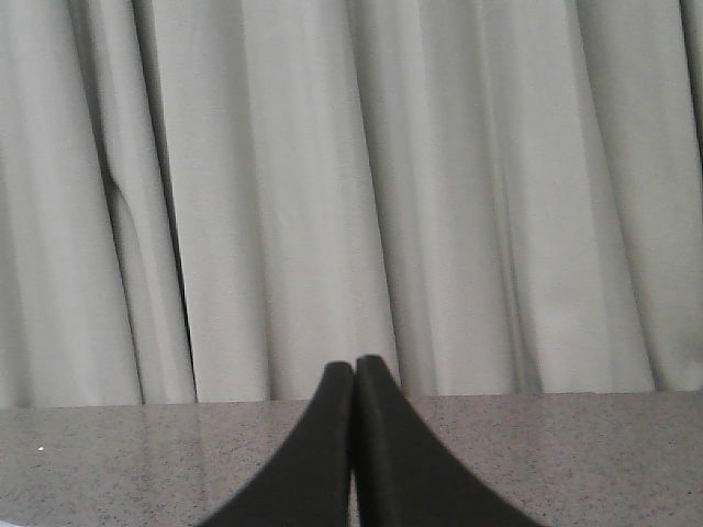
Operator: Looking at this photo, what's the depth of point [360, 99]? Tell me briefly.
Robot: Point [360, 99] sits about 66.7 cm away.
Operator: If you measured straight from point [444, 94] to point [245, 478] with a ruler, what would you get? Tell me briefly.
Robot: It's about 46.2 cm.
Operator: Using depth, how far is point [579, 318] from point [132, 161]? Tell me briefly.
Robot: ~57.7 cm
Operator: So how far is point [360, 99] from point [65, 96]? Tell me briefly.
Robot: Around 37.4 cm.
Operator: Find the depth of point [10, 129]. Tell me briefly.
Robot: Maybe 72.1 cm.
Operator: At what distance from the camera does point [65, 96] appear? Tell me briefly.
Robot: Around 68.6 cm.
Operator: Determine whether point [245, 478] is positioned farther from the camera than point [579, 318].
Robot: no
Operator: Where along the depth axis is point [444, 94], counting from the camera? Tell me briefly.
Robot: 63.2 cm, roughly.
